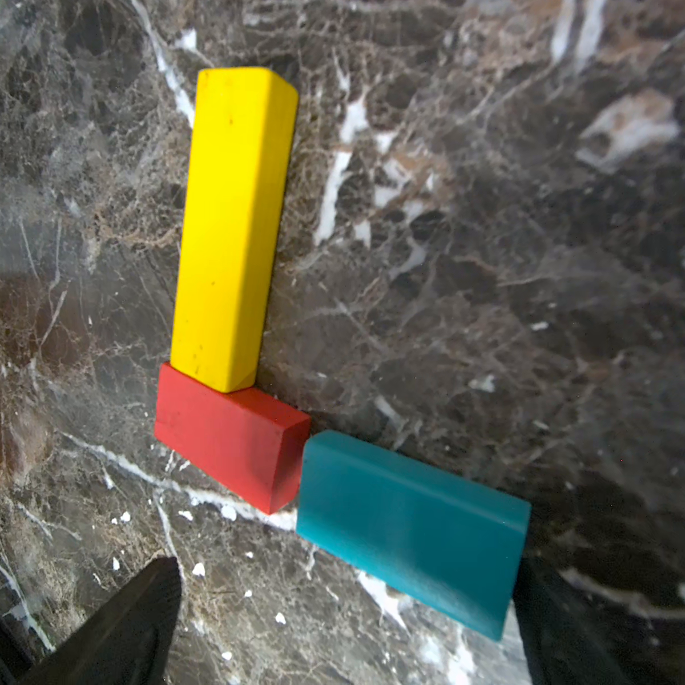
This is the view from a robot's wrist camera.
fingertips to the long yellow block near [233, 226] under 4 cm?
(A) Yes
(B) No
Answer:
B
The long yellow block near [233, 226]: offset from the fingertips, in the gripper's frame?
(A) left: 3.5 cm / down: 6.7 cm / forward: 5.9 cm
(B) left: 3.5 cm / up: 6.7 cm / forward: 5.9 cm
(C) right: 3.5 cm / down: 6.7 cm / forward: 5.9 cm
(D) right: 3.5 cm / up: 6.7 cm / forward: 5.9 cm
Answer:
B
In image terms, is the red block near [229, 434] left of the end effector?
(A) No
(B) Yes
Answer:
B
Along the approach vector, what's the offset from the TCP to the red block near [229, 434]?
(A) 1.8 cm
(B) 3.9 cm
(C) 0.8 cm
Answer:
B
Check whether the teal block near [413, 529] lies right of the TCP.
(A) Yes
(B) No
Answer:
A
